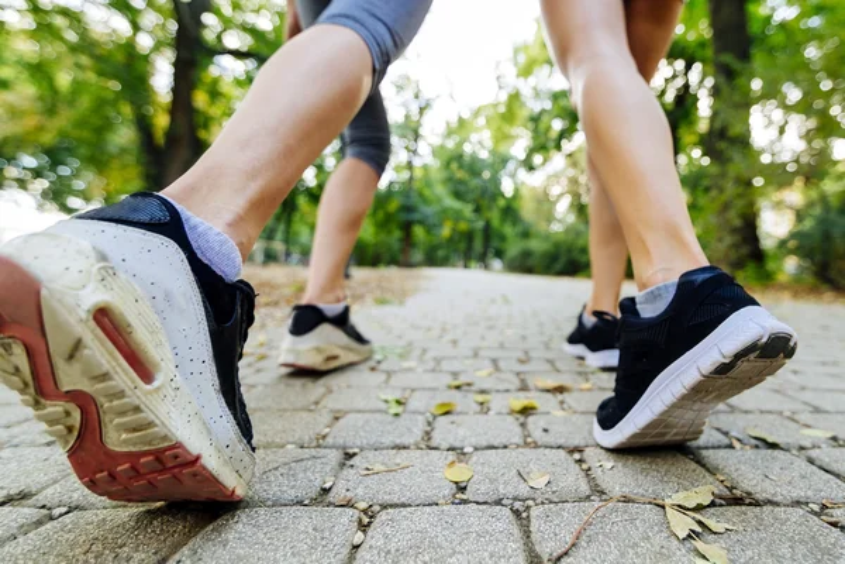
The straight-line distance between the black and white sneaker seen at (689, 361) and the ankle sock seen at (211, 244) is 16.0in.
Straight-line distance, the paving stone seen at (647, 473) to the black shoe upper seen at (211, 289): 16.7in.
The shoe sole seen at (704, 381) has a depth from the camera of 17.9in.
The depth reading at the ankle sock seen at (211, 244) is 17.0in.
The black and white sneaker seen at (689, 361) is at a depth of 18.3in.
